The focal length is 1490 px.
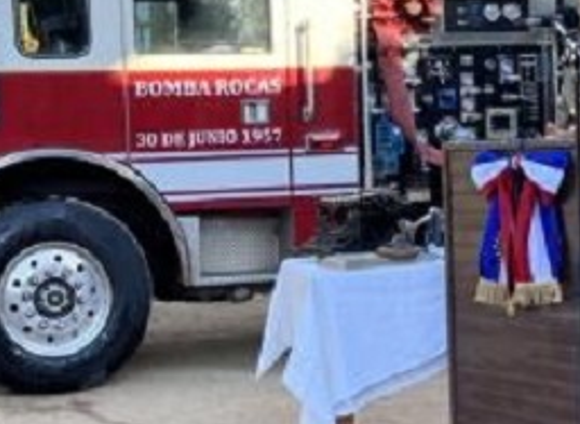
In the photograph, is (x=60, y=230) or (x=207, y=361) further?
(x=207, y=361)

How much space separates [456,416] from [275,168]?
337cm

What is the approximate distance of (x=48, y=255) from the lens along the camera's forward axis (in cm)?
768

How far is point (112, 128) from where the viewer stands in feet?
26.0

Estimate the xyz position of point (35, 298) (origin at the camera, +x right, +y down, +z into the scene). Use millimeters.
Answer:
(-1320, 446, 7672)

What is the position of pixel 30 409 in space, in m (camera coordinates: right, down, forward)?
(-1.32, 1.01, 7.56)

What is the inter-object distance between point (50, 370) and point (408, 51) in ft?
9.02

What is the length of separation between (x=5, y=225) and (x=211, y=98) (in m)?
1.34

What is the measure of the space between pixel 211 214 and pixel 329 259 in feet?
8.69

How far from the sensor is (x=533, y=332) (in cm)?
471

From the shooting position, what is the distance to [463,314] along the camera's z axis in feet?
16.4

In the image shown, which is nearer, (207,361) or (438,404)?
(438,404)

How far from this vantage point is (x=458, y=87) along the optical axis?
345 inches

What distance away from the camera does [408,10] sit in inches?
339

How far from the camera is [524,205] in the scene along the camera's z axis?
460cm

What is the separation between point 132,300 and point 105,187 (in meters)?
0.68

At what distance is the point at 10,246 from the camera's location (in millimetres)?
7549

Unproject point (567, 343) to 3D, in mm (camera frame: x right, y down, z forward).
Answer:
(854, 404, 4584)

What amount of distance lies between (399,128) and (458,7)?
84 centimetres

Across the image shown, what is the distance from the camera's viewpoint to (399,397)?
780 centimetres
